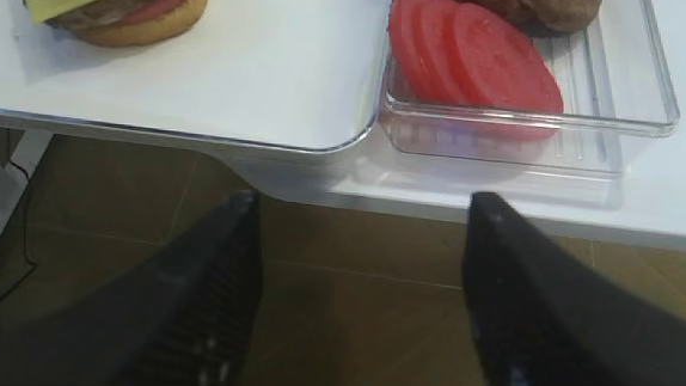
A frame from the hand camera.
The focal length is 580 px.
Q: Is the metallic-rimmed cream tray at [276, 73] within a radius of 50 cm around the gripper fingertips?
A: Yes
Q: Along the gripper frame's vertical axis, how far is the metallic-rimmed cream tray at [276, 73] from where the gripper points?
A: Down: 3.4 cm
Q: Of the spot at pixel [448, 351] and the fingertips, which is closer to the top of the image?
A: The fingertips
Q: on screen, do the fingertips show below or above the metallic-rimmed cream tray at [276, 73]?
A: Below
